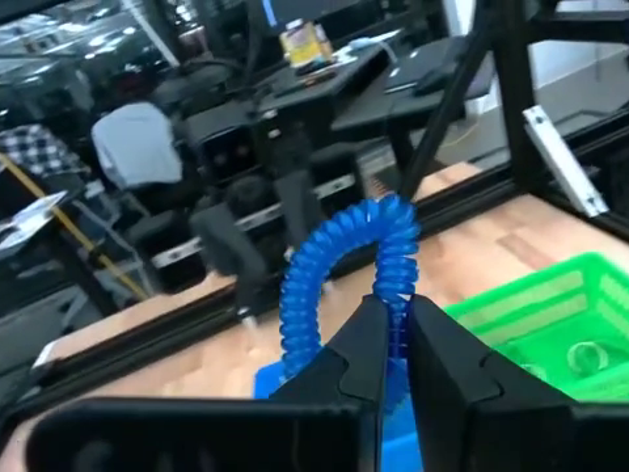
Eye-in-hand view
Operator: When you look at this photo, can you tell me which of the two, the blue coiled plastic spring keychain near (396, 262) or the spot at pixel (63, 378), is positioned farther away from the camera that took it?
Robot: The spot at pixel (63, 378).
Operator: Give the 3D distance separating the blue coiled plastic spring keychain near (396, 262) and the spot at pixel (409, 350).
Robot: 0.022m.
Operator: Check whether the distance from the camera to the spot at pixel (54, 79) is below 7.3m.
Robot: Yep.
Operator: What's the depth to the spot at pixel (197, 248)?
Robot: 0.341m.
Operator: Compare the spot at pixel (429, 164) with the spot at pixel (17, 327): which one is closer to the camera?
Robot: The spot at pixel (429, 164).
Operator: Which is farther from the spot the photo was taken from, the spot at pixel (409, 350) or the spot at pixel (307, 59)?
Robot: The spot at pixel (307, 59).
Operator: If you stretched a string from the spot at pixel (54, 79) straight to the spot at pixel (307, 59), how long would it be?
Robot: 2.390m.
